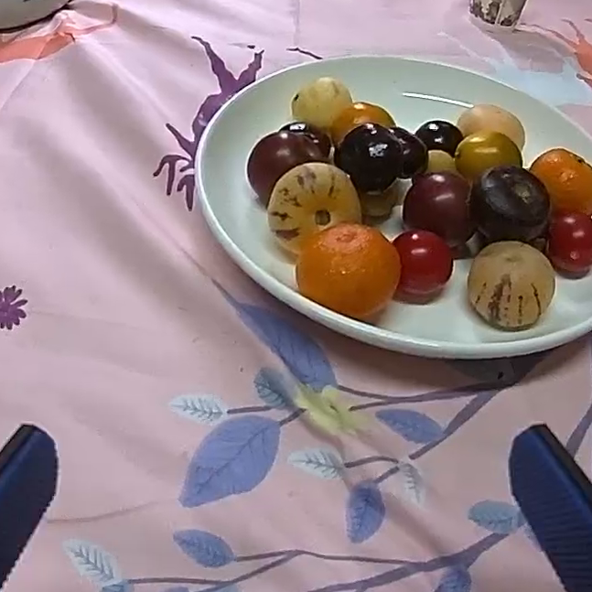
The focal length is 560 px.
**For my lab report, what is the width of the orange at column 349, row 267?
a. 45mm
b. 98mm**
a

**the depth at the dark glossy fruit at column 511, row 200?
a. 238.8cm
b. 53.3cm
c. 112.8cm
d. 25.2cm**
d

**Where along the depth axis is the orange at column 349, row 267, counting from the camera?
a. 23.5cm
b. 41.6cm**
a

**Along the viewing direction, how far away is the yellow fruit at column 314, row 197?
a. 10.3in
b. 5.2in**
a

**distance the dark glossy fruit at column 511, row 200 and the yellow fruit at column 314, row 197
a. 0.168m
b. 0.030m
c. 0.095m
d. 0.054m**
c

